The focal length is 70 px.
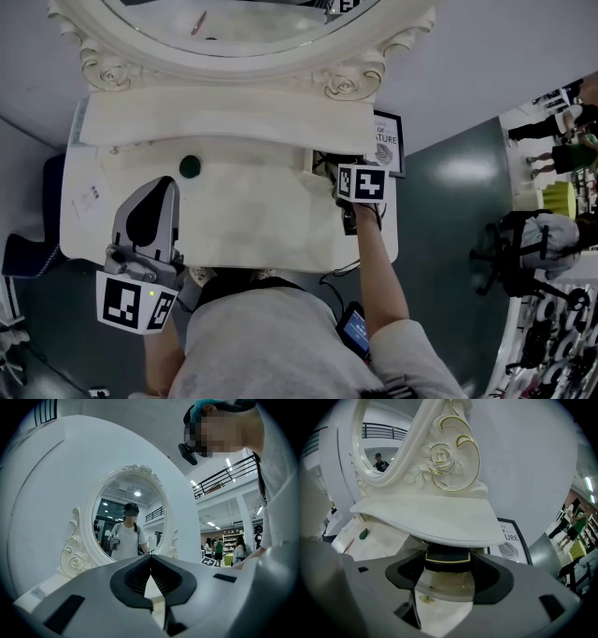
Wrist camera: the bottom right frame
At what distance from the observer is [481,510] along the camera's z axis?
0.479 feet

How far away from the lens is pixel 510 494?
0.617 feet

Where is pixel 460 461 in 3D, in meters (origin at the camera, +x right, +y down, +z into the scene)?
(0.025, -0.121, 0.130)

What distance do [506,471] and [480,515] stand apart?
0.17 m

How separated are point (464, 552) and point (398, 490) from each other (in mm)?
283

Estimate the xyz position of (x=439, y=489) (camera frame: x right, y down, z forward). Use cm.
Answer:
(-2.6, -7.5, 18.3)

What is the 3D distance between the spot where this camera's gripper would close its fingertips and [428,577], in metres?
0.09

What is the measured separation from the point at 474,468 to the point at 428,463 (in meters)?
0.11

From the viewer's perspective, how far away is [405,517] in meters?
0.13

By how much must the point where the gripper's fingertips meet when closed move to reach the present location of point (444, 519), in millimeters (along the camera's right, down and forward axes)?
(-1, -48, 19)

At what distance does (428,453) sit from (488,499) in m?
0.22

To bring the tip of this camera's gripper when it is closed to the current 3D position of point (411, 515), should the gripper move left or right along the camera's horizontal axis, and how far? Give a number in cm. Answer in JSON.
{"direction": "left", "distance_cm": 7.0}

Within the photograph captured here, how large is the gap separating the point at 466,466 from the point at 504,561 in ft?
0.59

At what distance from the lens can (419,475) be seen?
6.73 inches

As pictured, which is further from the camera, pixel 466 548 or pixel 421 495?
pixel 421 495

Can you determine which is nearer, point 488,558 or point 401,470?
point 488,558

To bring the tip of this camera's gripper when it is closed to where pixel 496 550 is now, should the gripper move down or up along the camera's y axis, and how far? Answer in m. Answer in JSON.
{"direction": "down", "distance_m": 0.034}

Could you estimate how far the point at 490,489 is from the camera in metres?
0.20

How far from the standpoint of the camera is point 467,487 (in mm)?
163

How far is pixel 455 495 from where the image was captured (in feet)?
0.61

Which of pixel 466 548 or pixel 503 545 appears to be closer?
pixel 466 548

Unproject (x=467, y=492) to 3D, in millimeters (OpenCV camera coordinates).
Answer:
(47, -63, 172)

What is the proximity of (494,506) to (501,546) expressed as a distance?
139 millimetres

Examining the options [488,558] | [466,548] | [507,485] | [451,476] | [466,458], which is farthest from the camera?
[507,485]

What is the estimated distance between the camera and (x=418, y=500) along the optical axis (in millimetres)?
187

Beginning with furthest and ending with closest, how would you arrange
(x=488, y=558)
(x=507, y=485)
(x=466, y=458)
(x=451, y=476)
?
(x=507, y=485), (x=451, y=476), (x=466, y=458), (x=488, y=558)

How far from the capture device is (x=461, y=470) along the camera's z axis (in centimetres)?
14.3
